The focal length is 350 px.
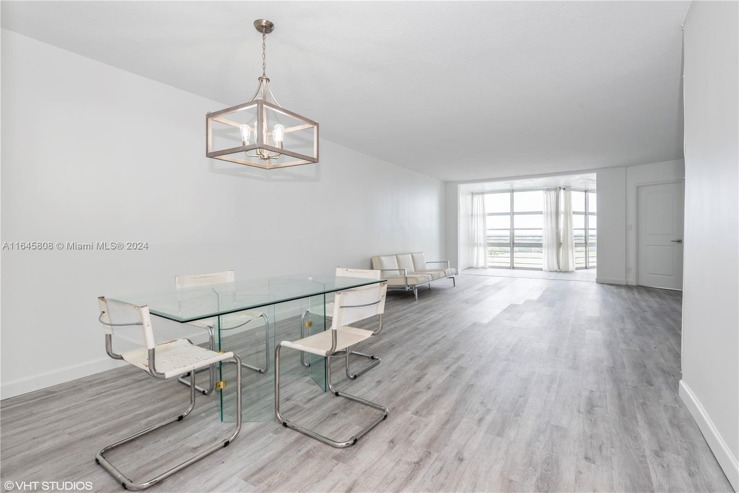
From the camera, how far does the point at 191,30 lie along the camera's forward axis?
2.42m

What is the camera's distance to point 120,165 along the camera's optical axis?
2.99 m

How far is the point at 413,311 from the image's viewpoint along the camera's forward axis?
16.5ft

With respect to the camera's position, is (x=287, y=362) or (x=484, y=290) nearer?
(x=287, y=362)

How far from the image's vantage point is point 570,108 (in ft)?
12.8

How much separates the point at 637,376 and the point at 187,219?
4.14m

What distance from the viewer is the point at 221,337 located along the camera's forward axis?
6.64ft

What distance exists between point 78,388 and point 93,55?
2568mm

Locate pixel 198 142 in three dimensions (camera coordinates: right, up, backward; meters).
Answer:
(-1.73, 1.06, -3.55)

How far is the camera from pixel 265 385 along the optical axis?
2.26m

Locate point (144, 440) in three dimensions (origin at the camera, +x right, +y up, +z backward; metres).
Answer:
(-1.23, -1.05, -1.91)

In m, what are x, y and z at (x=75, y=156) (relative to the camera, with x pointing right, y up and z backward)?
(-2.30, 0.70, -2.74)

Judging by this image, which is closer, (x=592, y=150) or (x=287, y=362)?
(x=287, y=362)

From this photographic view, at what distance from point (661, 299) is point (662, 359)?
3556 mm

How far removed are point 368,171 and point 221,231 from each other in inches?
124

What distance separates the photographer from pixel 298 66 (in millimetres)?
2914

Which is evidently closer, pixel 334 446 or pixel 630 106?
pixel 334 446

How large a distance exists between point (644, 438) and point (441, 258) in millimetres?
7504

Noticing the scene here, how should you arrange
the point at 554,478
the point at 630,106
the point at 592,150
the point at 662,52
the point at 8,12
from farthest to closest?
1. the point at 592,150
2. the point at 630,106
3. the point at 662,52
4. the point at 8,12
5. the point at 554,478

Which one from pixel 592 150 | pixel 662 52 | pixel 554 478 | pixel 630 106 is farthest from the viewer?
pixel 592 150

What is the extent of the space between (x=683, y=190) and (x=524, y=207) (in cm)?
393

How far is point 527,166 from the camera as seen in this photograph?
710 centimetres

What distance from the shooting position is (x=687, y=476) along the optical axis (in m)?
1.59
